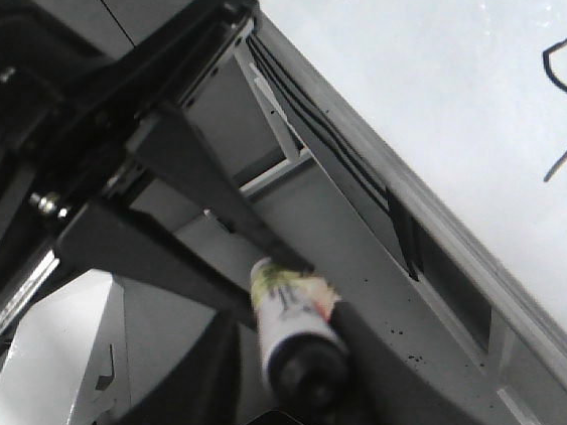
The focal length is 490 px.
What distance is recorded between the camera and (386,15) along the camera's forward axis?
1.005 ft

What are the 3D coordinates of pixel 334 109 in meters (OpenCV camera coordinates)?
(0.037, -0.074, 0.353)

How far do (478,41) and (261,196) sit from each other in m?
1.174

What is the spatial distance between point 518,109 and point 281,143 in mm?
1064

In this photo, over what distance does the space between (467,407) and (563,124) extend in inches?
35.75

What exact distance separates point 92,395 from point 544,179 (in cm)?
44.2

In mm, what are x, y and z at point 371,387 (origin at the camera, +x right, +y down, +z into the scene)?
(14, 28, 80)

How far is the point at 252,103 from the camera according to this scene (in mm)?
1175

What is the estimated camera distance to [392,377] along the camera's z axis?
82mm

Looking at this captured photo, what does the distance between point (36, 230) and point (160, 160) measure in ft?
0.155

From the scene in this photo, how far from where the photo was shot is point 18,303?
0.166 m

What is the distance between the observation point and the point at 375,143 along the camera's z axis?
323 millimetres

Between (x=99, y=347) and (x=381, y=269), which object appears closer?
(x=99, y=347)

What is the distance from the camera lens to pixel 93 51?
0.155 meters

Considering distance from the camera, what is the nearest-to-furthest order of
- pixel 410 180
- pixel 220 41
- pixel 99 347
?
pixel 220 41 < pixel 410 180 < pixel 99 347

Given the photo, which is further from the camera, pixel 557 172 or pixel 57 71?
pixel 557 172

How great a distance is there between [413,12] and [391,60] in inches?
1.18

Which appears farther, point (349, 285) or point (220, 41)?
point (349, 285)

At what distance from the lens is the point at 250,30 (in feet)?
0.619

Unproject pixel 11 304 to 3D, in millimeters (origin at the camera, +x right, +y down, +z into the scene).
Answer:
(-90, 31, 166)

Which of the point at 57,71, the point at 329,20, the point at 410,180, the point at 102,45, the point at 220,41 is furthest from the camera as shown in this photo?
the point at 102,45

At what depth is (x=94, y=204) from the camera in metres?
0.157

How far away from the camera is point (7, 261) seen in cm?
16.3
